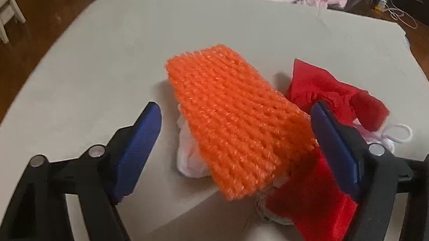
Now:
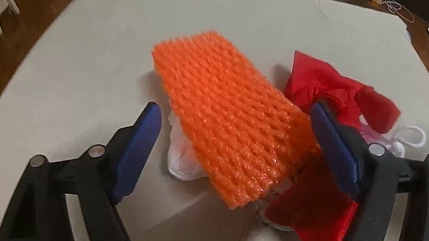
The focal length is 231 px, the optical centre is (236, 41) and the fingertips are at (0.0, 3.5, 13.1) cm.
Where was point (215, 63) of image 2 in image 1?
[221, 72]
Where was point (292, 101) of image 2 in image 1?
[292, 102]
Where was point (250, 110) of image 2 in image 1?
[251, 110]
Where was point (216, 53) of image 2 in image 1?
[223, 63]
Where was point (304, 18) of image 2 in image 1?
[305, 28]
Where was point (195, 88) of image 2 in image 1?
[202, 94]
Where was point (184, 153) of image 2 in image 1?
[192, 154]
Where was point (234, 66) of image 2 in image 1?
[239, 73]
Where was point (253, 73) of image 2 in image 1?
[256, 79]
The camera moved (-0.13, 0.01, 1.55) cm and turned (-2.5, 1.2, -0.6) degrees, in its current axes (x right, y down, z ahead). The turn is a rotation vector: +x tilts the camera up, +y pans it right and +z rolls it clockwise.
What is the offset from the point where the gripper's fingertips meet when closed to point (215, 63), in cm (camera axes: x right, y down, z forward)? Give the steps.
Same point in image 1: (221, 72)
Lens distortion: small
Corrected for the turn = (221, 72) rotated by (2.5, -1.2, 0.6) degrees = (216, 62)
Parallax in x = 216 − 215 = 1 px, too small to triangulate
Depth by eye ≈ 16.6 cm
Right of the camera = (x − centre x) × depth / focal length = (215 − 236) × 16.6 / 231 = -1.5 cm
Down from the camera = (y − centre y) × depth / focal length = (63 − 41) × 16.6 / 231 = 1.6 cm
From the fingertips = (right, down, depth) − fingertips = (-1.5, 1.6, 16.6) − (0.0, 3.5, 13.1) = (-1.5, -1.9, 3.5) cm
Would the fingertips close on that exact spot? no
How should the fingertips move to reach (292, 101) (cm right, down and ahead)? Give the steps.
Same point in image 1: (292, 102)
Lens distortion: small
Corrected for the turn = (292, 102) rotated by (2.5, -1.2, 0.6) degrees = (286, 92)
Parallax in y = 92 − 101 = -9 px, too small to triangulate
Depth by eye ≈ 18.2 cm
Right of the camera ≈ 4.7 cm
Down from the camera ≈ 4.9 cm
From the fingertips = (right, down, depth) − fingertips = (4.7, 4.9, 18.2) − (0.0, 3.5, 13.1) = (4.7, 1.4, 5.1) cm
Would the fingertips close on that exact spot? no
